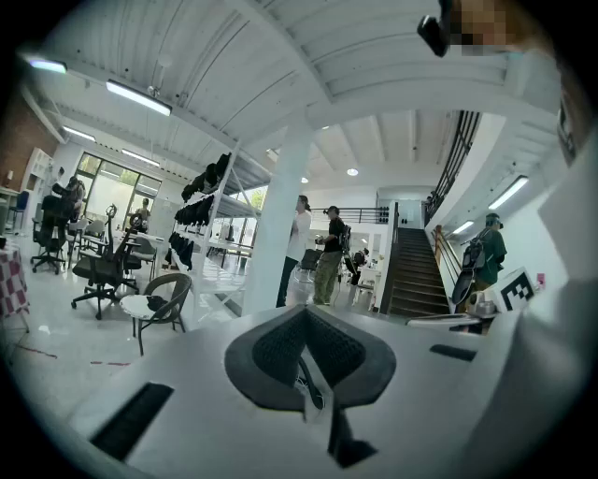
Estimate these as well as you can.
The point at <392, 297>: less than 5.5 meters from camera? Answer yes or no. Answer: yes
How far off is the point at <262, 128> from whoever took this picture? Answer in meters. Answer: around 1.82 meters
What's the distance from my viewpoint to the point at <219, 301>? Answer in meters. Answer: around 1.64 meters
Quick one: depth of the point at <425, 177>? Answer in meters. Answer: around 4.69 meters
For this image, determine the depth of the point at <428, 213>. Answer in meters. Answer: around 4.43 meters
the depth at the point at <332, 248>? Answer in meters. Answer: around 2.22 meters
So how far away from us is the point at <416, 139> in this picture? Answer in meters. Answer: around 3.78 meters
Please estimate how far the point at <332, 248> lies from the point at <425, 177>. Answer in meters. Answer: around 6.21 meters
